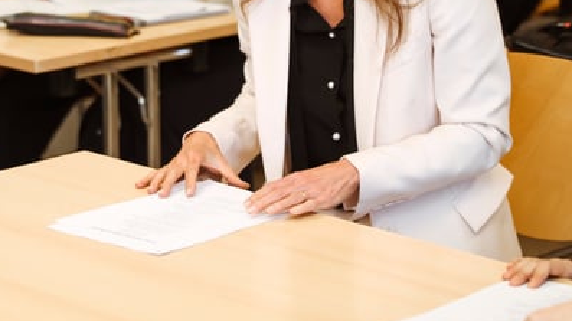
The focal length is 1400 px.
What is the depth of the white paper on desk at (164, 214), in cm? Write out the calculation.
Endpoints: (52, 227), (275, 217)
True size ≈ 30.0 cm
Size in pixels = √((275 − 52)² + (227 − 217)²) = 223 px
Distance = focal length × true size / size in pixels = 1400 × 30.0 / 223 = 188.3 cm
